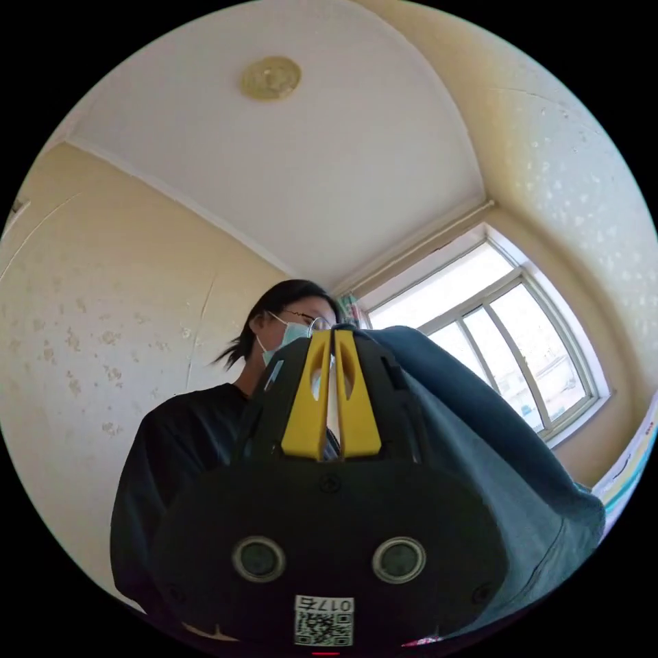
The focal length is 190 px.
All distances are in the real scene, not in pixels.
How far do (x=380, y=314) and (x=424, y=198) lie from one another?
117.8cm

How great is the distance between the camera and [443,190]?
120.2cm

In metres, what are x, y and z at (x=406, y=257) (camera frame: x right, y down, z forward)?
(0.702, -0.682, 1.587)

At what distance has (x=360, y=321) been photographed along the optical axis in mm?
1803

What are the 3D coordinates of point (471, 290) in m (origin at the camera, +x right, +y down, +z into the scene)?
(1.204, -0.347, 1.334)

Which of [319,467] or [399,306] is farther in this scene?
[399,306]

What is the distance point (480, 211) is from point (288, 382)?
2.110 metres

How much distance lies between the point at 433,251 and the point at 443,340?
0.772 meters

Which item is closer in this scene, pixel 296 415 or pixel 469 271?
pixel 296 415

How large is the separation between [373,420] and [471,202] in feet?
7.109

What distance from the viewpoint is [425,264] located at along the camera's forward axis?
1537 millimetres

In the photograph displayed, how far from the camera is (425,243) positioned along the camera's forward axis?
4.861ft

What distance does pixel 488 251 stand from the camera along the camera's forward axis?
4.257 ft

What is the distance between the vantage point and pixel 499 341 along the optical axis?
107.6 cm

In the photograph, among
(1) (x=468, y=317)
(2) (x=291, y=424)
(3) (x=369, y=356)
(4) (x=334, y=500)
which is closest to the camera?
(4) (x=334, y=500)

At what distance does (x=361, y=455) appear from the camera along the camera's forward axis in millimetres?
57

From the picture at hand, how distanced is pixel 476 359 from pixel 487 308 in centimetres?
42.2

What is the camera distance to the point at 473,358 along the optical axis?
1166mm

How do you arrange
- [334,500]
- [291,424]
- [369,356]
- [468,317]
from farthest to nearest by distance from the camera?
[468,317], [369,356], [291,424], [334,500]

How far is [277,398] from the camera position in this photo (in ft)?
0.242

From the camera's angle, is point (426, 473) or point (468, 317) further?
point (468, 317)

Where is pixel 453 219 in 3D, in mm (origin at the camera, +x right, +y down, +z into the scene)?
(1149, -1039, 1365)

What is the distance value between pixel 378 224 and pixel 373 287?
57.9 centimetres
